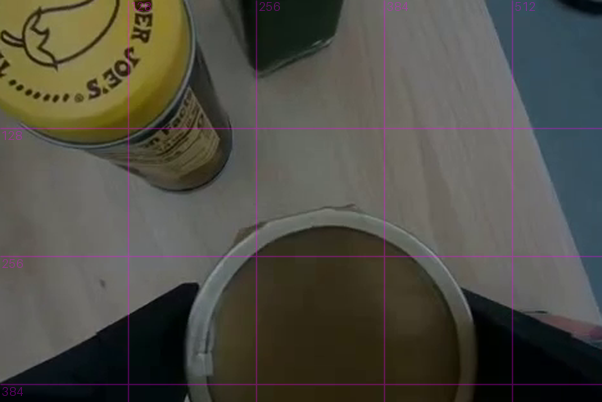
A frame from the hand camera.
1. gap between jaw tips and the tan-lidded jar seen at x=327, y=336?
about 29 mm
